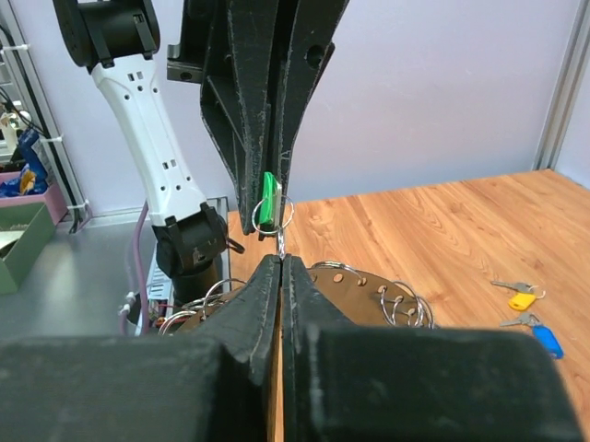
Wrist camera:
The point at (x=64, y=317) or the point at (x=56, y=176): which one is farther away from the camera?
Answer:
the point at (x=56, y=176)
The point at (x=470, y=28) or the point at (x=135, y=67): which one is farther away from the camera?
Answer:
the point at (x=470, y=28)
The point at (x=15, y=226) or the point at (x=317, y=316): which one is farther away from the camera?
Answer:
the point at (x=15, y=226)
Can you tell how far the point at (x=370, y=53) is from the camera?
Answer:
I'd estimate 734 mm.
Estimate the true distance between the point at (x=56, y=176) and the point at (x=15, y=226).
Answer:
It's about 127 mm.
